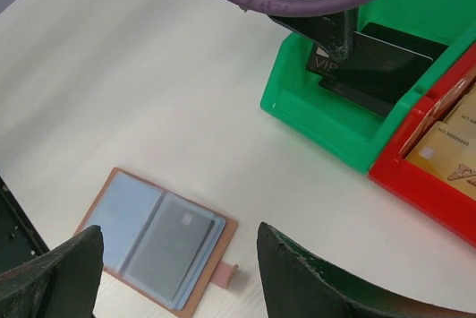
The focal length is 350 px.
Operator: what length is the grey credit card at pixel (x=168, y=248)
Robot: 9.5 centimeters
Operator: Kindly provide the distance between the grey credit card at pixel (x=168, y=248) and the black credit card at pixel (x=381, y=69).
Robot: 25.8 centimeters
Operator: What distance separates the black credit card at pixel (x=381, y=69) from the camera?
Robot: 31.7 centimeters
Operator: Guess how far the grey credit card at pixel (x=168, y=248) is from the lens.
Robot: 34.0 centimeters
